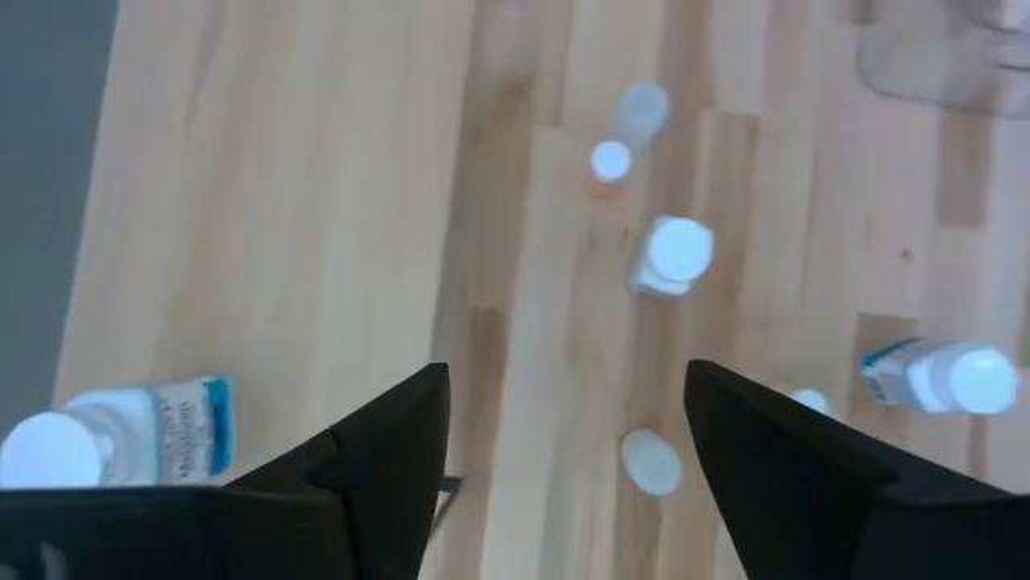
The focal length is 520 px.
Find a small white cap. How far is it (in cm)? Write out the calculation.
Position in the image: (609, 158)
Edges: (611, 140), (611, 181)
Size in the image = 181 - 140 = 41 px
Actual size ~ 2.8 cm
Distance from the camera = focal length * actual size / size in the image = 520 * 2.8 / 41 = 35.5 cm
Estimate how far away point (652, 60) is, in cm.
41.6
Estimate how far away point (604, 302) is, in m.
0.406
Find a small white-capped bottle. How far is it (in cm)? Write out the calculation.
Position in the image: (673, 260)
Edges: (663, 295), (688, 220)
Size in the image = sqrt((688 - 663)**2 + (295 - 220)**2) = 79 px
Actual size ~ 5.2 cm
Distance from the camera = focal length * actual size / size in the image = 520 * 5.2 / 79 = 34.2 cm
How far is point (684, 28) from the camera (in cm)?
41.7
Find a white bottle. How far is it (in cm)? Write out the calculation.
Position in the image: (927, 376)
Edges: (938, 412), (941, 341)
Size in the image = sqrt((941 - 938)**2 + (412 - 341)**2) = 71 px
Actual size ~ 4.6 cm
Distance from the camera = focal length * actual size / size in the image = 520 * 4.6 / 71 = 33.7 cm
